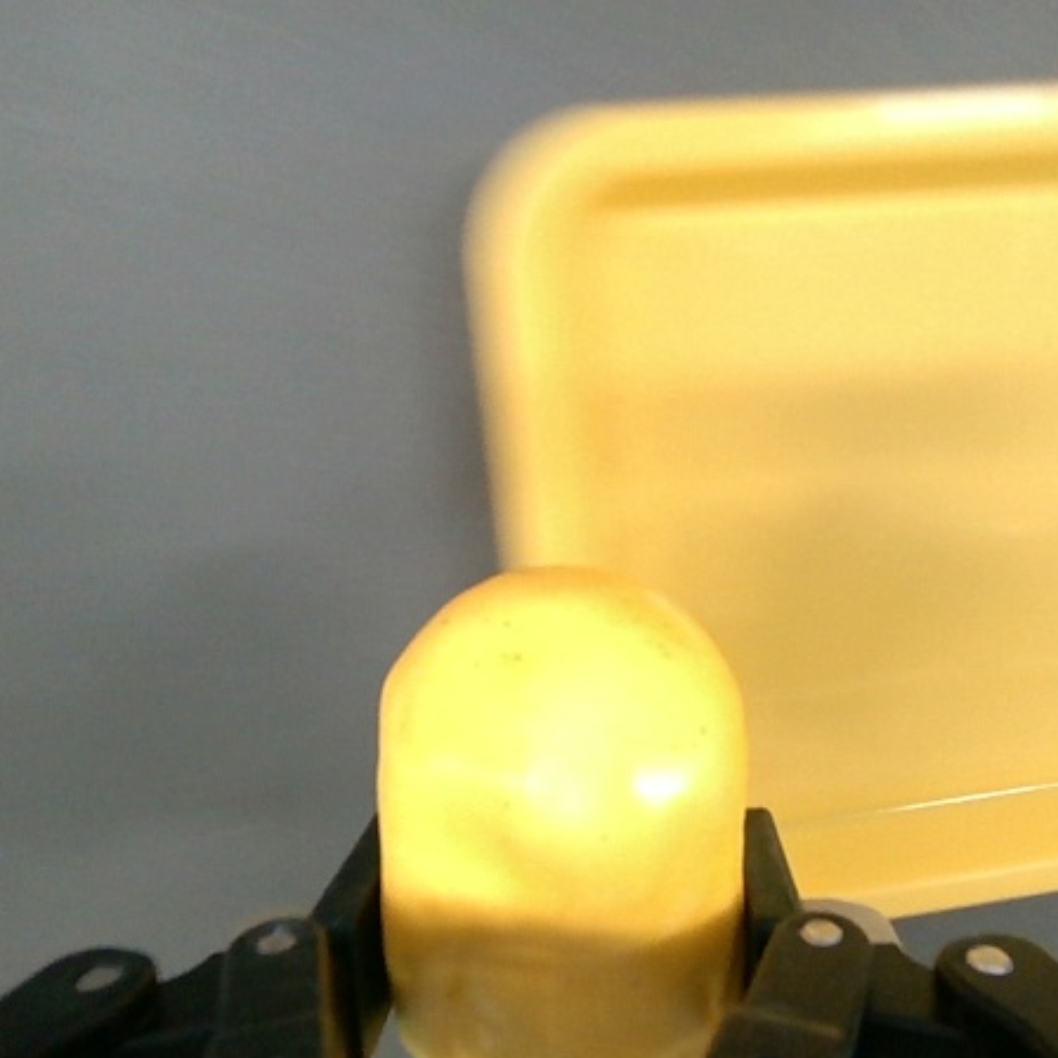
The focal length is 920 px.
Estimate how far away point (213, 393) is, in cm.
25.9
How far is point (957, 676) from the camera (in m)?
0.32
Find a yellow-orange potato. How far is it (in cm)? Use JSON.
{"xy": [560, 797], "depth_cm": 12.1}
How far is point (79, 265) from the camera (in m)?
0.24
